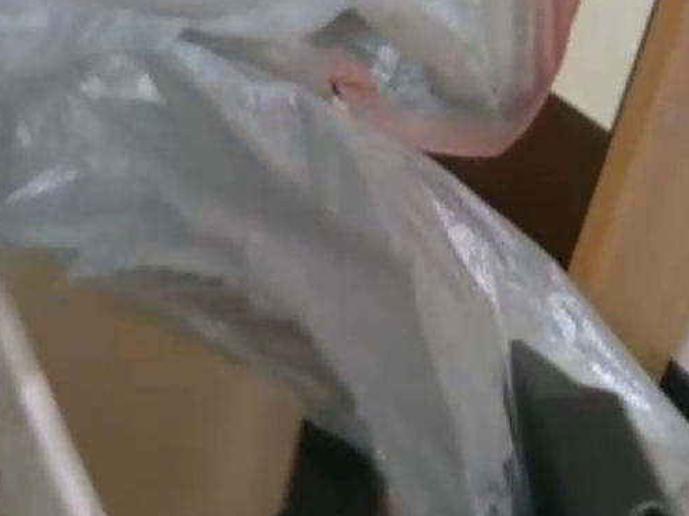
**Question:** I need the actual distance from pixel (649,132) to pixel (614,291), not the on-screen one. I need it in cm. Answer in JSON.
**Answer:** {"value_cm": 9.6}

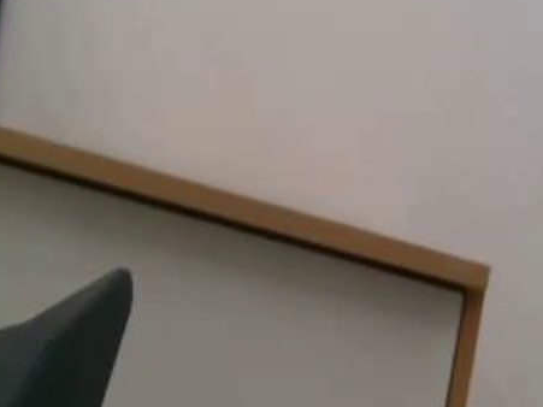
**Question:** I need the actual distance from pixel (514,251) to pixel (184,334), not the on-screen one. I need it in cm. Answer in JSON.
**Answer:** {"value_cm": 48.6}

